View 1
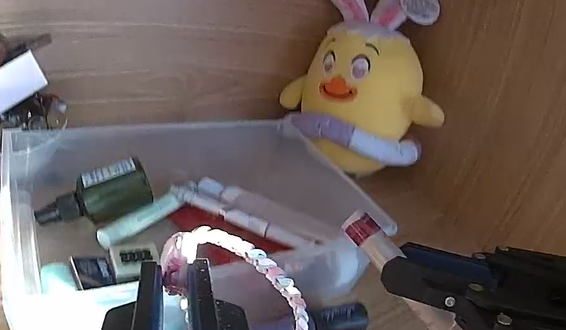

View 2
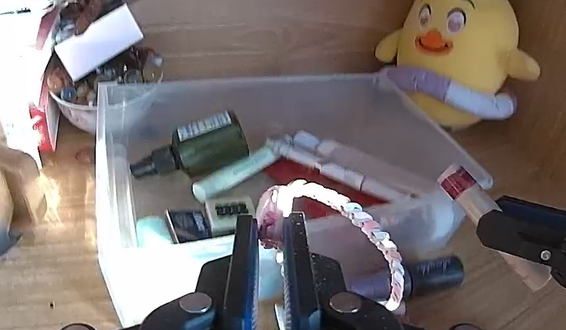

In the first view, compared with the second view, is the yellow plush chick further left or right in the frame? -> left
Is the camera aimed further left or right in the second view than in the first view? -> left
